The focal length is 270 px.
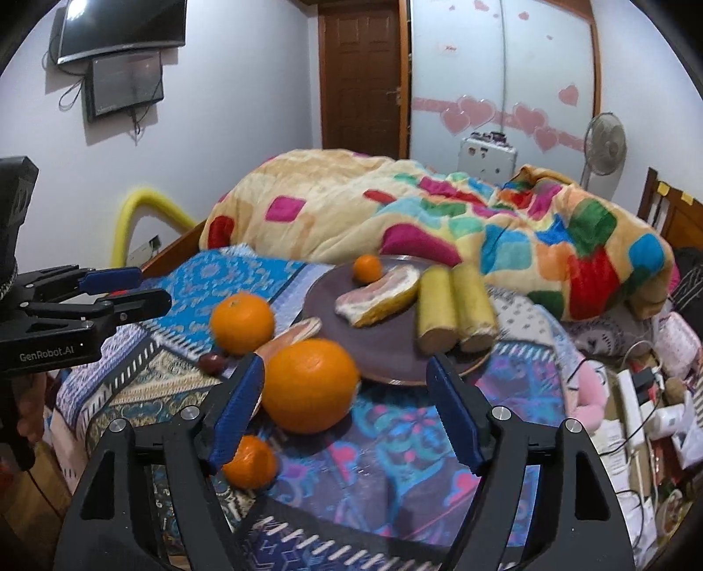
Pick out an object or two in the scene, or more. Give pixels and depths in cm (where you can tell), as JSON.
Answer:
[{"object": "fan", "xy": [604, 143]}, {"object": "pomelo wedge", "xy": [379, 296], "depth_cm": 26.5}, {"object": "dark round plate", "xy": [325, 302], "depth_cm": 28.3}]

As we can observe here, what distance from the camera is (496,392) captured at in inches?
7.70

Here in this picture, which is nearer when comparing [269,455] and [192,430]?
[192,430]

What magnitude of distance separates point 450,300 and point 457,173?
0.950m

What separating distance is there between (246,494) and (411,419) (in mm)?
132

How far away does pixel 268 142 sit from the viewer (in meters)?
1.867

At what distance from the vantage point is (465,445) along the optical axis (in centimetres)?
6.8

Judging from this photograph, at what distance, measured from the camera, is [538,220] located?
0.639 m

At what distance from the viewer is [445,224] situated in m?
0.550

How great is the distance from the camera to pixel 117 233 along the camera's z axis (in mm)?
884

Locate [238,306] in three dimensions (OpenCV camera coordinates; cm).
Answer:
(-9.3, 1.3, 23.0)

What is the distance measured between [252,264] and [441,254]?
0.312 meters

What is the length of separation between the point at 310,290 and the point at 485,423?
9.21 inches

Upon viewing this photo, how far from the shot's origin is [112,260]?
2.918 feet

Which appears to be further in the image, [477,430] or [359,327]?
[359,327]

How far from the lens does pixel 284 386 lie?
14.9cm

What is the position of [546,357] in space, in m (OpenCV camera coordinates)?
(0.206, 0.067, 0.214)

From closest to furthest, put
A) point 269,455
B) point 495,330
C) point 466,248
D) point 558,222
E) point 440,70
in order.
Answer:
point 269,455
point 495,330
point 466,248
point 558,222
point 440,70
